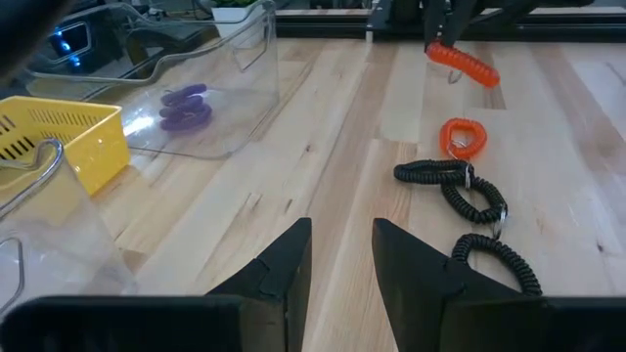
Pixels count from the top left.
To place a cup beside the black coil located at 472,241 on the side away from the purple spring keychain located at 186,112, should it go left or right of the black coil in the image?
Right.

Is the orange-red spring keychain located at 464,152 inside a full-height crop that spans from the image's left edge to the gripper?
No.

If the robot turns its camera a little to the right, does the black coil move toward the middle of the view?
Yes.

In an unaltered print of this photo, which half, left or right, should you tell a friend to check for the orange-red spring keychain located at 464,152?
Right.

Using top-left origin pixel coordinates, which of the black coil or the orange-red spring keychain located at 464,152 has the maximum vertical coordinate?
The black coil.

